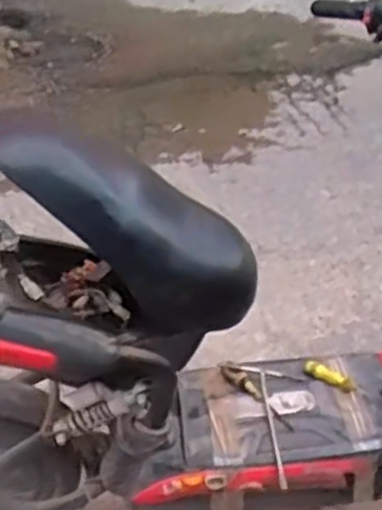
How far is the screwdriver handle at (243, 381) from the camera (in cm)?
149.8
